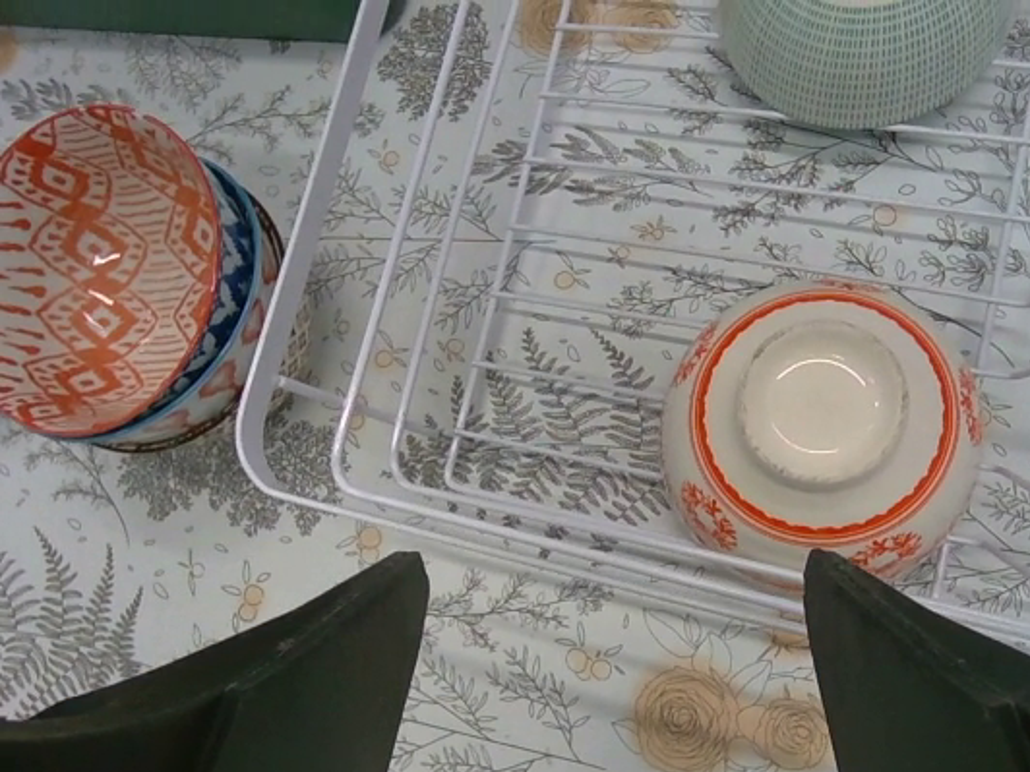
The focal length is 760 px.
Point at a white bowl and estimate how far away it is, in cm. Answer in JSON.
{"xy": [823, 415], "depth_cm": 21.8}
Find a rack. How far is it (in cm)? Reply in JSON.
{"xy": [647, 211], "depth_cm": 32.5}
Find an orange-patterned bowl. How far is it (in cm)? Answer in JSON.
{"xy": [109, 217], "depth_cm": 30.0}
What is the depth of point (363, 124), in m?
0.358
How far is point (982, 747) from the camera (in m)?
0.076
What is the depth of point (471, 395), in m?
0.313
